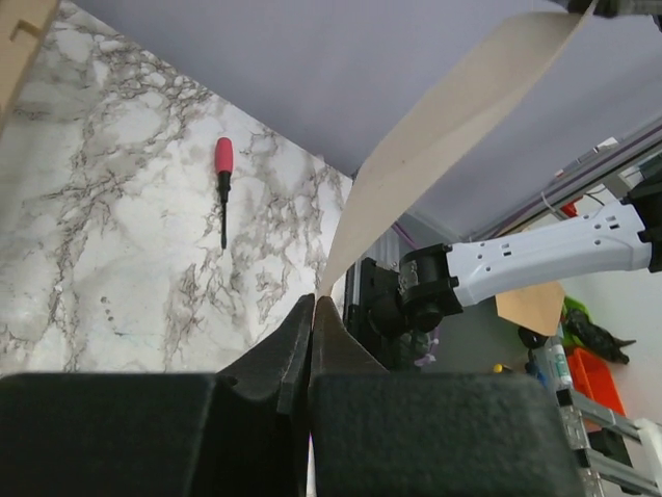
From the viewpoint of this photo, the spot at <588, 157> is 69.0 centimetres away.
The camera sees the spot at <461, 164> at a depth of 73.2 centimetres.
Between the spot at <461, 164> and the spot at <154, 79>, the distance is 51.4 centimetres.
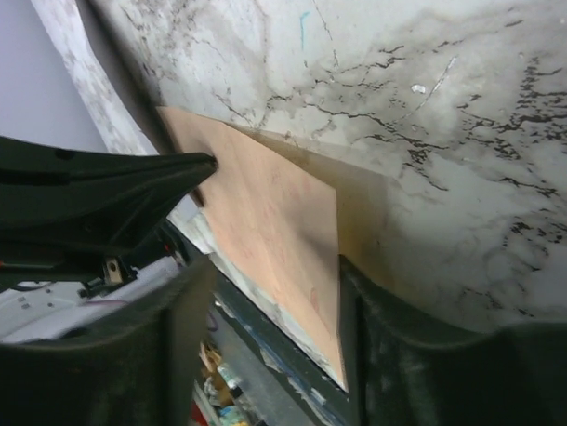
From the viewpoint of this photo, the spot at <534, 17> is 6.2 centimetres away.
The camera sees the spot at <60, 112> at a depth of 71.4 centimetres.
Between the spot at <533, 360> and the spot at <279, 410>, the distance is 57.9 centimetres.
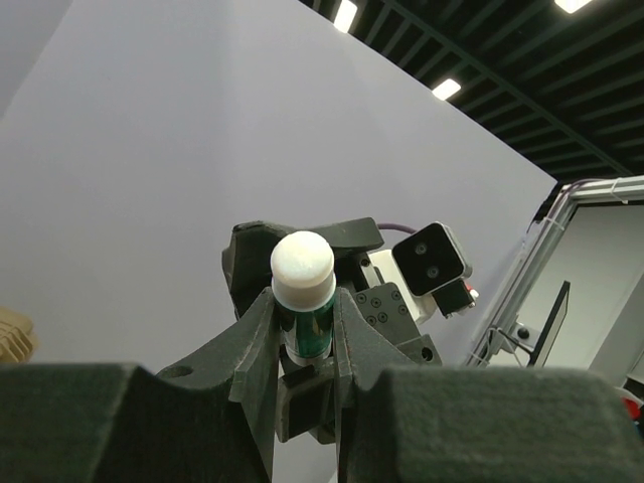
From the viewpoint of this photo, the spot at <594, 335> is 288.1 centimetres away.
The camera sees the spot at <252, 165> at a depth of 76.5 centimetres.
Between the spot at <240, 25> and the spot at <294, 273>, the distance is 77.0 centimetres.
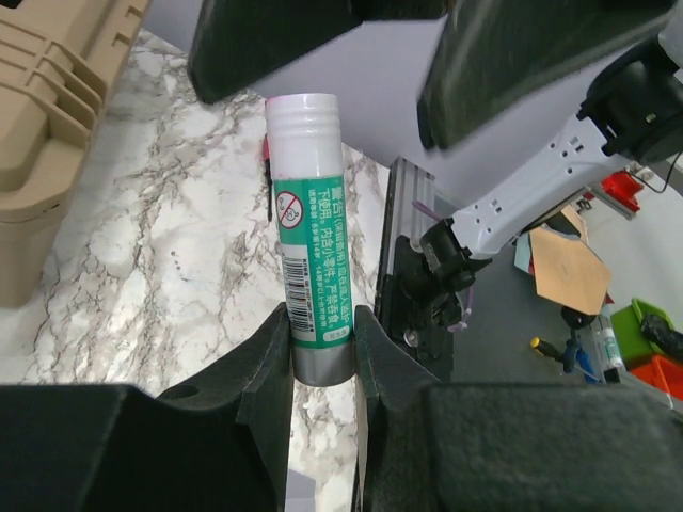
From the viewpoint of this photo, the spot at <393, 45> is 66.8 centimetres away.
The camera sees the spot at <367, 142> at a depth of 81.5 centimetres.
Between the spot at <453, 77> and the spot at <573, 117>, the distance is 42.0 centimetres.
